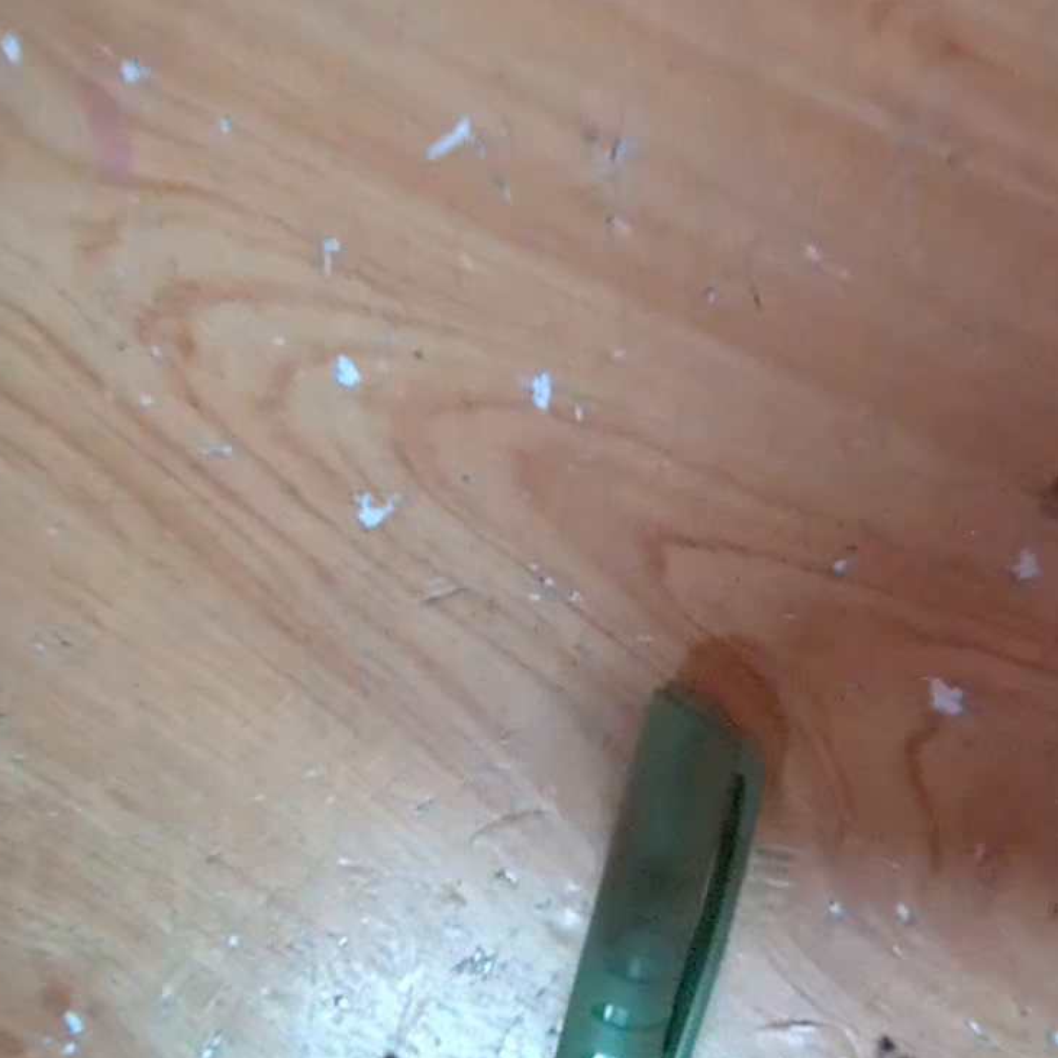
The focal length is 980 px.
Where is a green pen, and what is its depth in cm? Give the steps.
Pixel: (687, 821)
Endpoints: (590, 918), (721, 953)
Size in pixels = sqrt((721 - 590)^2 + (953 - 918)^2) = 136 px
Real size: about 1.8 cm
Depth = focal length * real size / size in pixels = 980 * 1.8 / 136 = 13.0 cm
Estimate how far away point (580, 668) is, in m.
0.13
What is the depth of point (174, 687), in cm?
14.0
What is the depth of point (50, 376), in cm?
13.9
